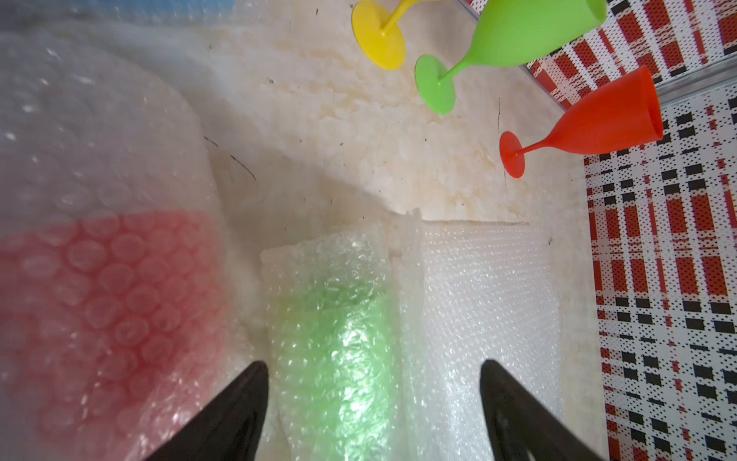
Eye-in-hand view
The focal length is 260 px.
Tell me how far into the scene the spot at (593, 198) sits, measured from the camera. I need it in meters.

About 0.666 meters from the camera.

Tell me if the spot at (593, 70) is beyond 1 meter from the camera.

No.

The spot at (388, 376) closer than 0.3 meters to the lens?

Yes.

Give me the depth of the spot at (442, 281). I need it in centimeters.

Depth: 30.2 centimeters.

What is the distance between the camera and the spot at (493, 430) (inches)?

I'd estimate 3.4 inches.

